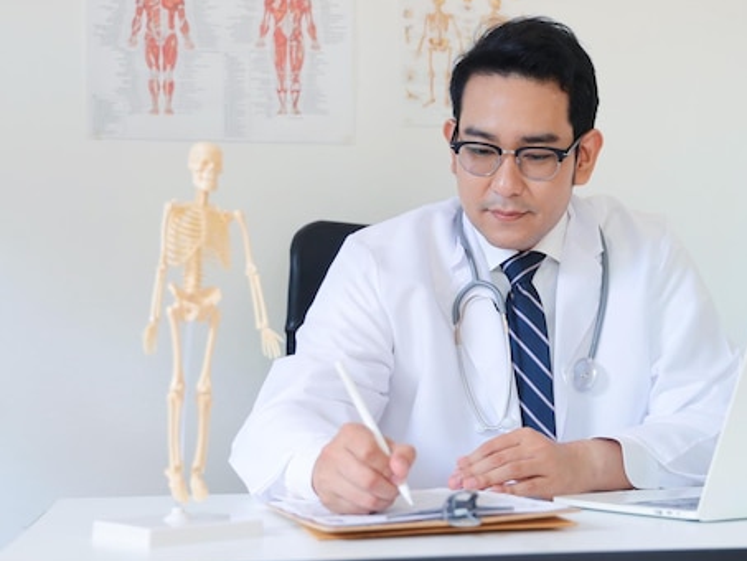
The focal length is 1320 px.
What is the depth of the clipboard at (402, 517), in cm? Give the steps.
Edges: (287, 519), (563, 506)
Actual size ≈ 29.3 cm
Size in pixels = √((563 − 287)² + (519 − 506)²) = 276 px
Distance from the camera = focal length × actual size ÷ size in pixels = 1320 × 29.3 ÷ 276 = 140.1 cm
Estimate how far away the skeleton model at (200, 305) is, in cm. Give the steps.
Edges: (207, 142), (182, 503)
Actual size ≈ 37.8 cm
Size in pixels = √((207 − 182)² + (503 − 142)²) = 362 px
Distance from the camera = focal length × actual size ÷ size in pixels = 1320 × 37.8 ÷ 362 = 137.8 cm
